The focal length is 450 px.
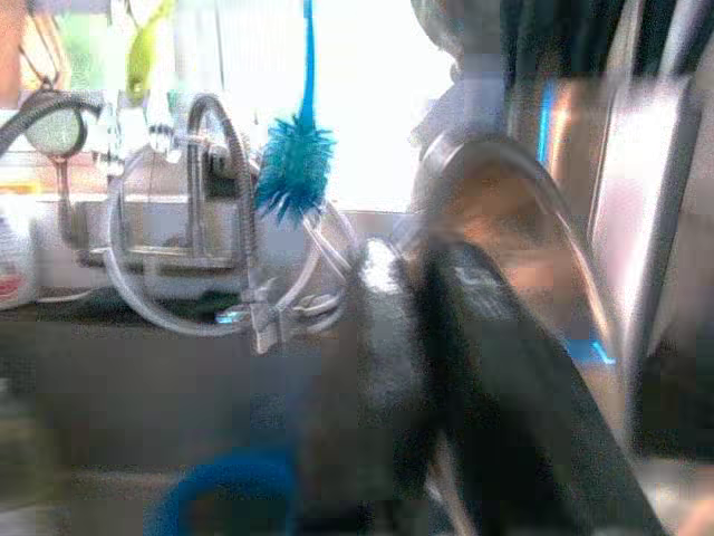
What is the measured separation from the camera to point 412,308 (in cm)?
7.2

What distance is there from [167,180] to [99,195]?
100 mm

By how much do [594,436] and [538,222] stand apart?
12.2 cm

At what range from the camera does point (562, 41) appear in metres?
0.311

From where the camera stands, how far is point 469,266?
0.076m

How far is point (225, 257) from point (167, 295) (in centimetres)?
8.2

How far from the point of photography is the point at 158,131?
507 mm

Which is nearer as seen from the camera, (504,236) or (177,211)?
(504,236)

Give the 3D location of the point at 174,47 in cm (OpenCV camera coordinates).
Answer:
(-19.9, -23.2, 48.6)

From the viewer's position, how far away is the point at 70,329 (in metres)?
0.527

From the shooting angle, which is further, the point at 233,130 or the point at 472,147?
the point at 233,130

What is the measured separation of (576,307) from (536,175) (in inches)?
2.33

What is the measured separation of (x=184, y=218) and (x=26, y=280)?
215 mm

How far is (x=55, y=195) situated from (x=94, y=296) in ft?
0.445

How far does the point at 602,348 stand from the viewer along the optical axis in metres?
0.177

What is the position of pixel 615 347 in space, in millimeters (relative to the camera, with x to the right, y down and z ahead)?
(107, 37, 182)

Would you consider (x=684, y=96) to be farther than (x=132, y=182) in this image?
No

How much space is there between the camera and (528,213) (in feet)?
0.539

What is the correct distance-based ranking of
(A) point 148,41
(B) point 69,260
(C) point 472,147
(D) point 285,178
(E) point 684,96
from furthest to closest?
(B) point 69,260 > (A) point 148,41 > (D) point 285,178 > (E) point 684,96 > (C) point 472,147

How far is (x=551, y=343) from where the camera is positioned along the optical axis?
0.211ft

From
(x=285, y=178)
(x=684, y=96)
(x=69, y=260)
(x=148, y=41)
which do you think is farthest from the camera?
(x=69, y=260)

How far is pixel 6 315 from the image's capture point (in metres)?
0.539

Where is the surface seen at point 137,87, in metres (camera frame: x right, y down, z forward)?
(-0.240, -0.189, 0.489)
